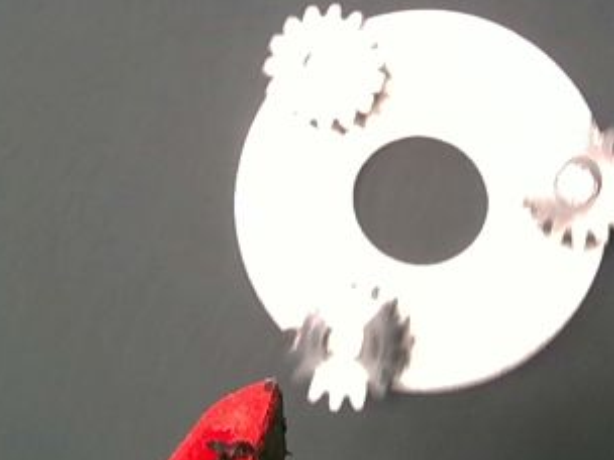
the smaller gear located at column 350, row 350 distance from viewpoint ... 26.4 cm
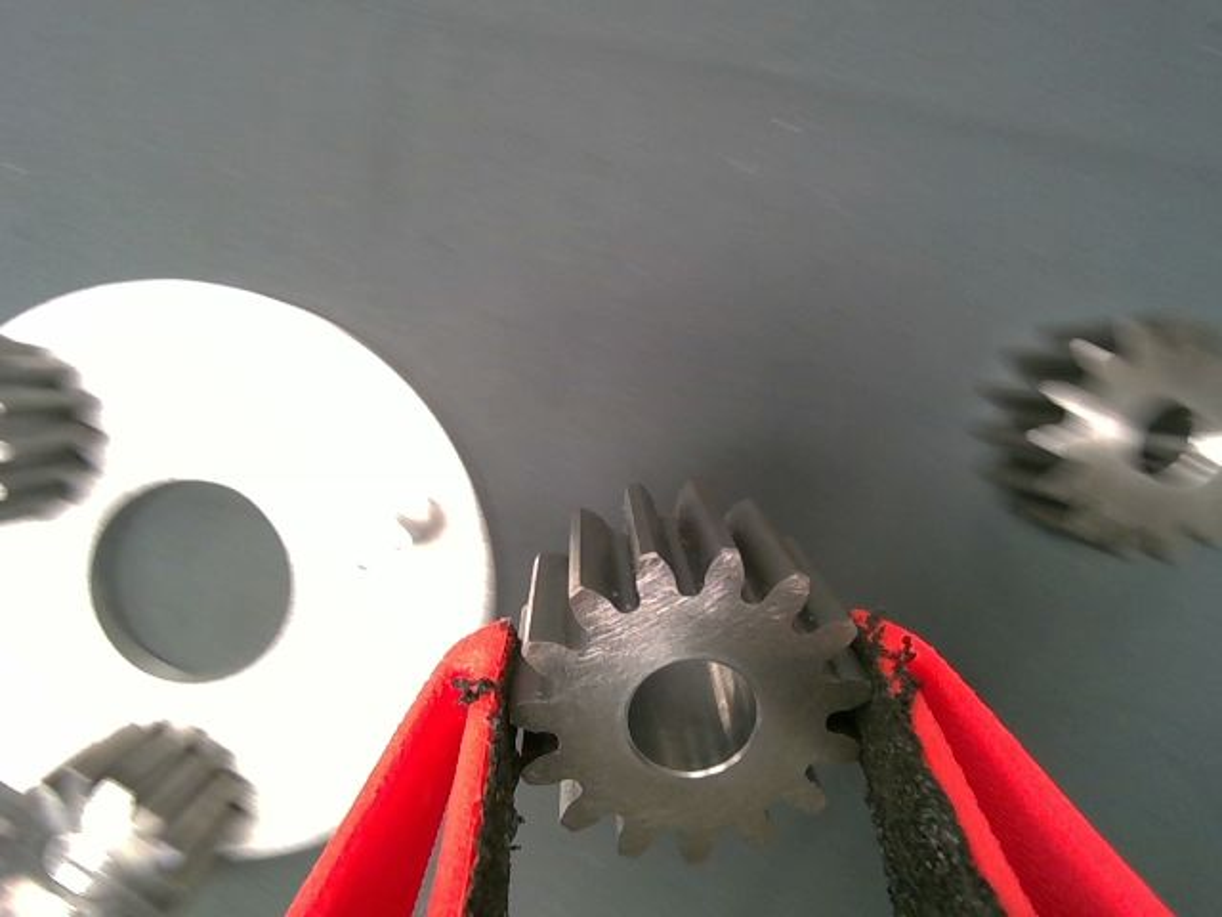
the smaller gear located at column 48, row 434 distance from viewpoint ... 15.3 cm
